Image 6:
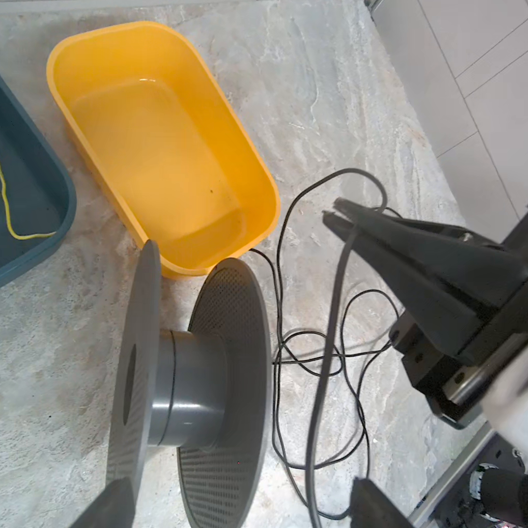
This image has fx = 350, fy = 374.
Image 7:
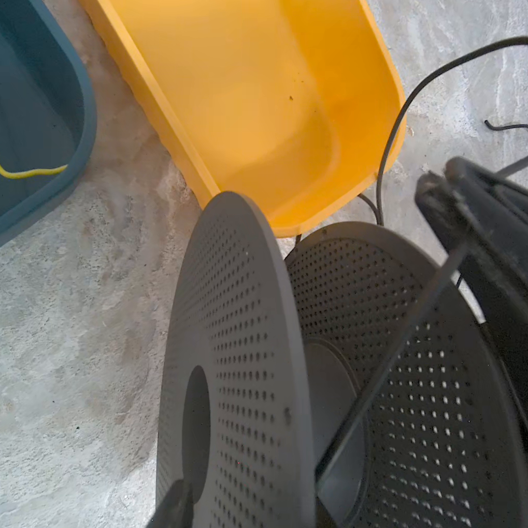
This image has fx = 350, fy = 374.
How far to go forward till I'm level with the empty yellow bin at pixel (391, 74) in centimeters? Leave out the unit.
21.9
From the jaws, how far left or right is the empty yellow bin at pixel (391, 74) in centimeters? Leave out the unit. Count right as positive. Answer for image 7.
10.8
